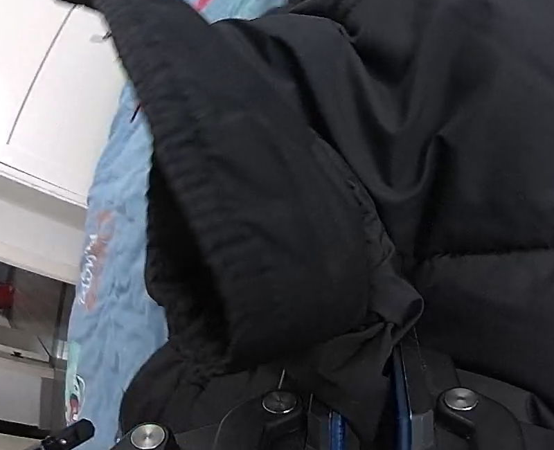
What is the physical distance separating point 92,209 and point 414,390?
2.807ft

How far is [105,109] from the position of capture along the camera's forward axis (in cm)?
121.3

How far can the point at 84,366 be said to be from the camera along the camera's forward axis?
0.689m

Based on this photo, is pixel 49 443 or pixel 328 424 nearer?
pixel 328 424

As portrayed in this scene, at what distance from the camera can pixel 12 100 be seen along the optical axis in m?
0.999

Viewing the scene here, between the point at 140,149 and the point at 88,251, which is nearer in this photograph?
the point at 140,149

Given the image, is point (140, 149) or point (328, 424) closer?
point (328, 424)

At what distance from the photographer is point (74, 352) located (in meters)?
0.750

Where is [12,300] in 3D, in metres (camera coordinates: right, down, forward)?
(-3.056, 0.854, 4.107)

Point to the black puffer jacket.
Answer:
[529,165]

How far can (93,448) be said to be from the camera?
60.1 cm

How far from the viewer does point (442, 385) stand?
83 mm

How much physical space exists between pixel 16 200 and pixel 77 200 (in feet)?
1.526

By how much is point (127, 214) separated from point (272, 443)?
0.630 metres

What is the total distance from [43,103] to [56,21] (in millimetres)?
261

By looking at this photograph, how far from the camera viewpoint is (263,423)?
77 millimetres

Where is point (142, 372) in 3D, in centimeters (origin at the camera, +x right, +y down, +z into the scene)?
(-13.5, 14.1, 38.1)

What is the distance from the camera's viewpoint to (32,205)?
1435 mm
